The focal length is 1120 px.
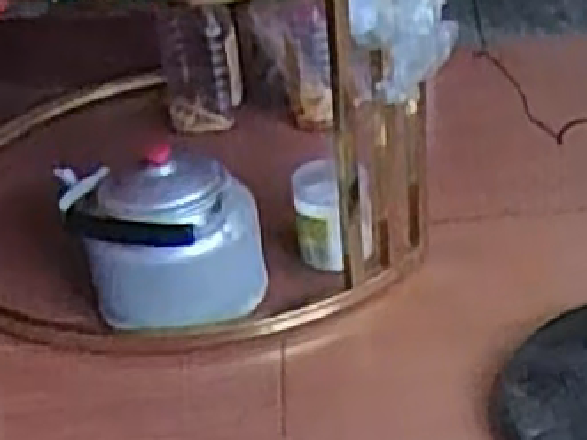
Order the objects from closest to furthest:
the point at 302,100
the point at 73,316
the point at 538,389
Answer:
the point at 538,389
the point at 73,316
the point at 302,100

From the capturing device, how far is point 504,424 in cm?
118.2

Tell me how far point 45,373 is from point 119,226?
205mm

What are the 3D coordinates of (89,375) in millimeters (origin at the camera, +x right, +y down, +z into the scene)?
(-231, 177, 1313)

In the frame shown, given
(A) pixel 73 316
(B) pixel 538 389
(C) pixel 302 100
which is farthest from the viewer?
(C) pixel 302 100

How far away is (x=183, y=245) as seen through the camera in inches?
49.91

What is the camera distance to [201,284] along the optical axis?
1313 mm

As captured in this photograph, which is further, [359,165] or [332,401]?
[359,165]

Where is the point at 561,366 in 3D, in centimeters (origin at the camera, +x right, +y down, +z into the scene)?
(29.6, 16.2, 122.3)

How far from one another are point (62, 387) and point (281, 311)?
26.7 cm

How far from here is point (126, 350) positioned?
1.313m

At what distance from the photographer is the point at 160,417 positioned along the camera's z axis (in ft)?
4.168

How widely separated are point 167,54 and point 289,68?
21.5cm

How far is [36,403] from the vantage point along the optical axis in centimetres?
132.5

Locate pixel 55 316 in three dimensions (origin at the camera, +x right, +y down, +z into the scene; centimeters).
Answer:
(-27.6, 11.3, 134.7)

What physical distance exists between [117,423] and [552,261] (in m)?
0.580

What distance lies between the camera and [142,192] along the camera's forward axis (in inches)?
50.93

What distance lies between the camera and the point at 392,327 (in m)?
1.359

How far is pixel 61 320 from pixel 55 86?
75.5cm

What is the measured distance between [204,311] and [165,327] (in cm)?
4.9

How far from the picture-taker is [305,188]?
1.483m

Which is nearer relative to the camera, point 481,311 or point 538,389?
point 538,389

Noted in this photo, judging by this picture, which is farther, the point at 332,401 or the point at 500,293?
the point at 500,293
